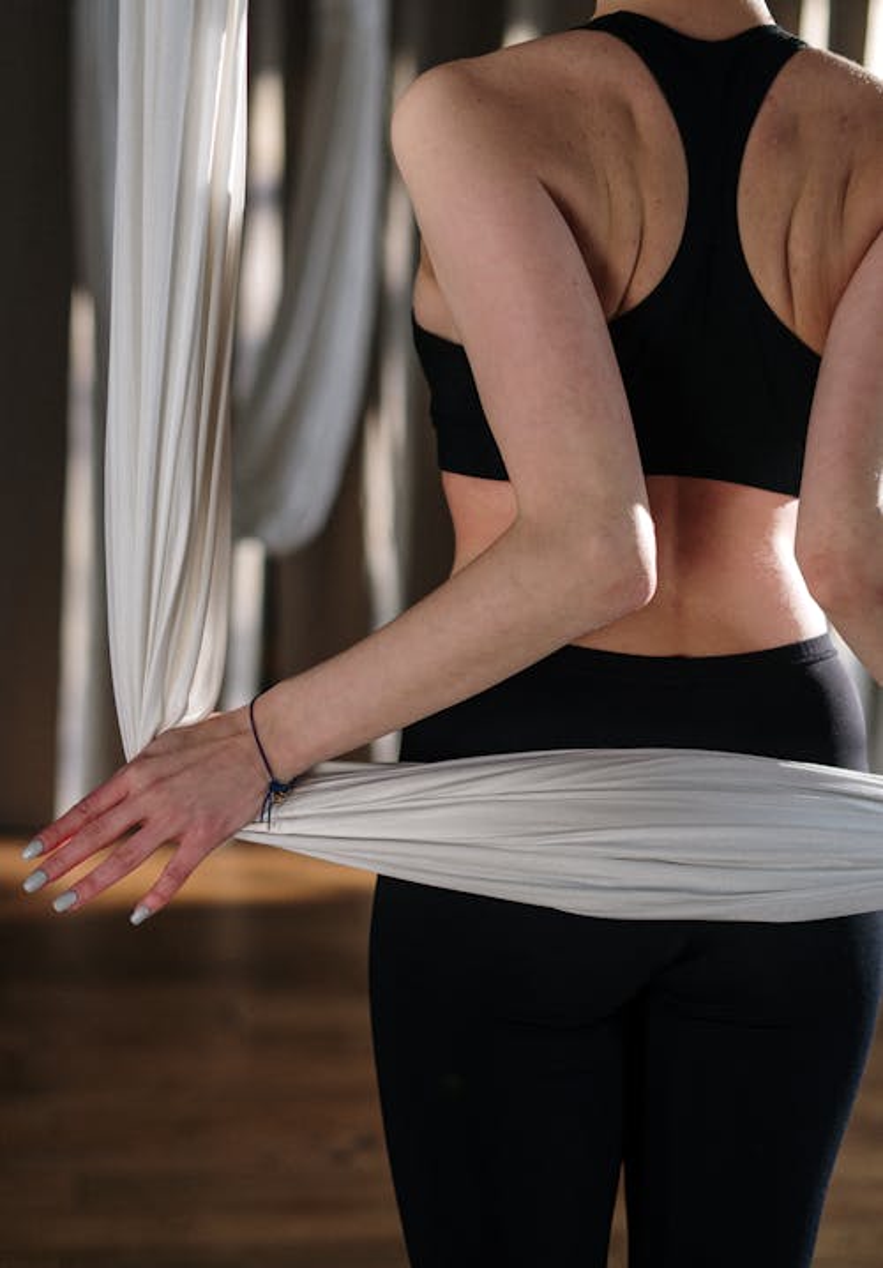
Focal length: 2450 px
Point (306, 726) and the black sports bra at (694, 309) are 0.3 meters apart.
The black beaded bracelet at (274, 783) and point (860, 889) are 0.4 meters apart.
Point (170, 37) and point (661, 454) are 0.4 meters apart.
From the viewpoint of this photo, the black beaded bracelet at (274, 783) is 1.5 meters away.
